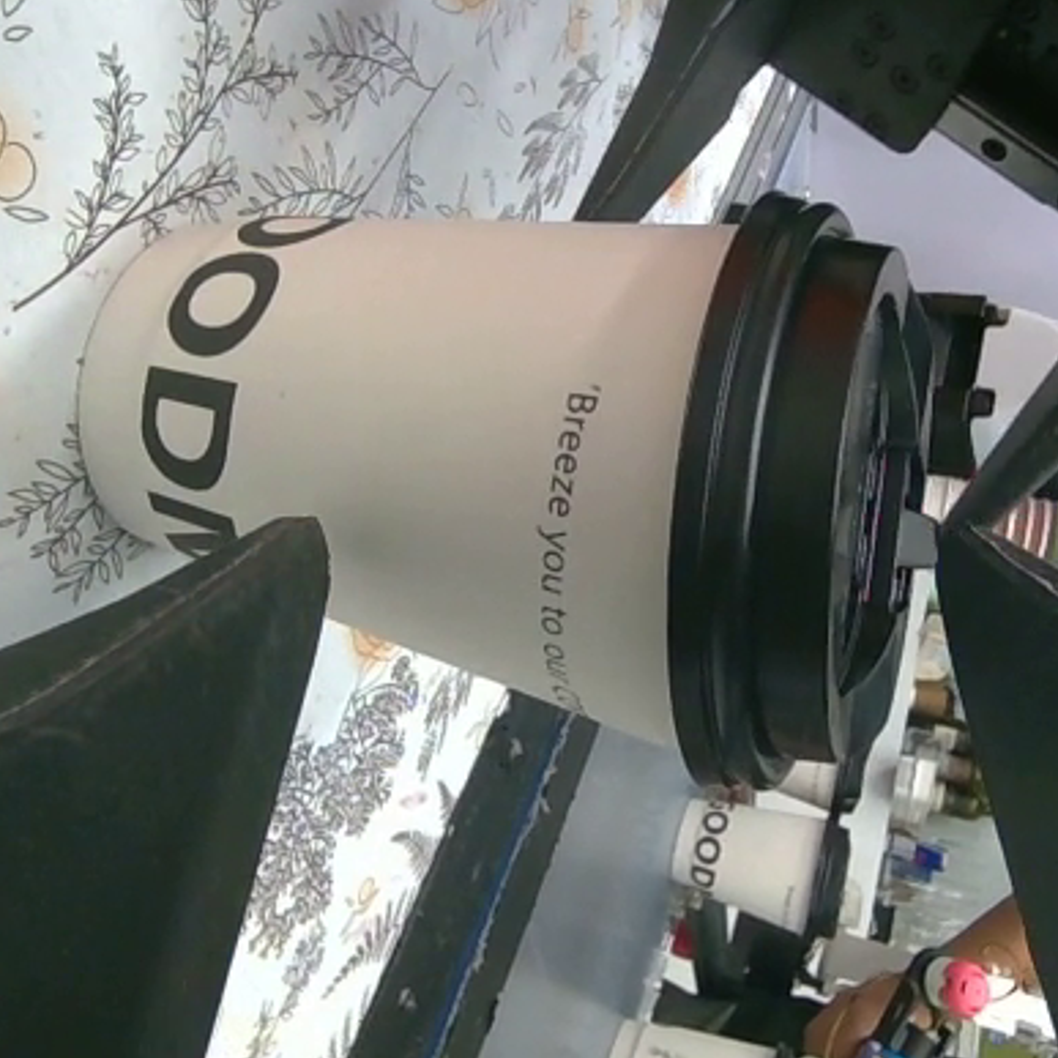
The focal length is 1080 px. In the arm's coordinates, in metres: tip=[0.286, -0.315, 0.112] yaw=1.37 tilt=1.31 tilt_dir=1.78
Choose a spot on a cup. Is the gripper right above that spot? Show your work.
Cup: at (605, 460)
Spot straight below the gripper: (174, 463)
Error right in the picture: about -0.009 m (measured parallel to the ground, though from here the point appears right of the landing spot)
Error up in the picture: about 0.019 m
Picture right, in the arm's axes = (cos(yaw), sin(yaw)) = (cos(1.37), sin(1.37)) = (0.199, 0.980)
Picture up, in the arm's axes = (-sin(yaw), cos(yaw)) = (-0.980, 0.199)
Move = error right * picture right + error up * picture up = -0.009 * (0.199, 0.980) + 0.019 * (-0.980, 0.199) = (-0.020, -0.005) m
Goal = tip + move = (0.286, -0.315) + (-0.020, -0.005) = (0.266, -0.320) m
Distance to move = sqrt((-0.020)^2 + (-0.005)^2) = 0.021 m
Lined up (within 0.02 m)? 0.021 >= 0.02, so no
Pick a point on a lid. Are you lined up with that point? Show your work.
Lid: at (802, 460)
Spot straight below the gripper: (174, 463)
Error right in the picture: about -0.007 m (measured parallel to the ground, though from here the point appears right of the landing spot)
Error up in the picture: about 0.021 m
Picture right, in the arm's axes = (cos(yaw), sin(yaw)) = (cos(1.37), sin(1.37)) = (0.199, 0.980)
Picture up, in the arm's axes = (-sin(yaw), cos(yaw)) = (-0.980, 0.199)
Move = error right * picture right + error up * picture up = -0.007 * (0.199, 0.980) + 0.021 * (-0.980, 0.199) = (-0.022, -0.003) m
Goal = tip + move = (0.286, -0.315) + (-0.022, -0.003) = (0.264, -0.318) m
Distance to move = sqrt((-0.022)^2 + (-0.003)^2) = 0.022 m
Lined up (within 0.02 m)? 0.022 >= 0.02, so no
